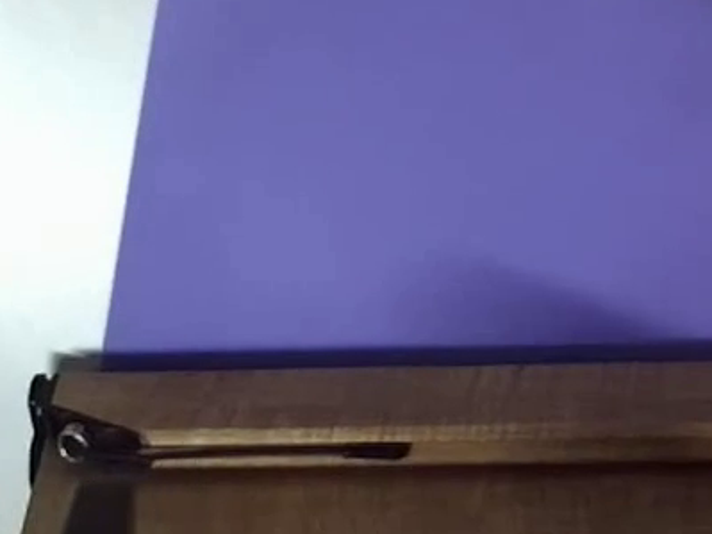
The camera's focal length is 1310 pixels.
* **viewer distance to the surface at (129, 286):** 44.1 cm
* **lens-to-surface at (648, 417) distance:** 41.0 cm
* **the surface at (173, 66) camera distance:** 42.3 cm
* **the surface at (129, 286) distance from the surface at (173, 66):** 7.5 cm
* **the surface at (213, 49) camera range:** 42.2 cm
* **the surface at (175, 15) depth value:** 41.9 cm
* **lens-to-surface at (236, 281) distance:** 44.1 cm
